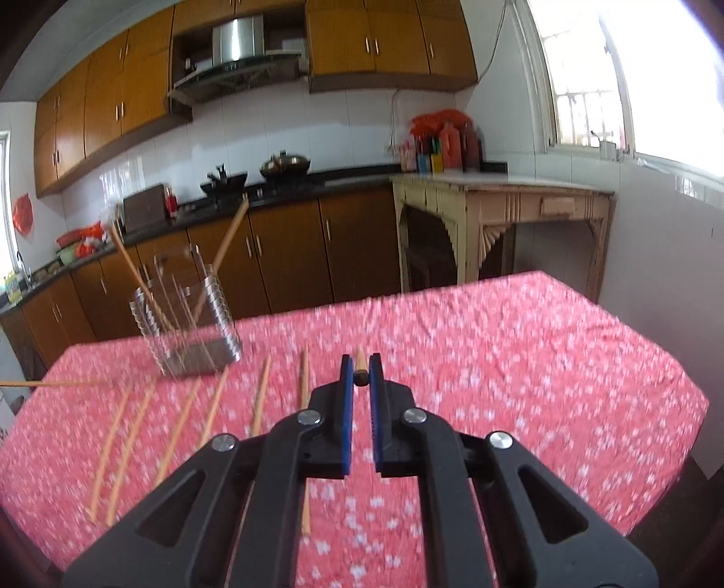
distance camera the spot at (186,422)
About 25.5 cm from the camera.
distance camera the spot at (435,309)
About 44.5 cm from the camera.
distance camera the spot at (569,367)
About 27.2 cm from the camera.
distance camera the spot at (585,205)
About 71.0 cm from the camera.
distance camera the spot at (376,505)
About 17.5 cm from the camera.
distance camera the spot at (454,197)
About 71.0 cm from the camera.
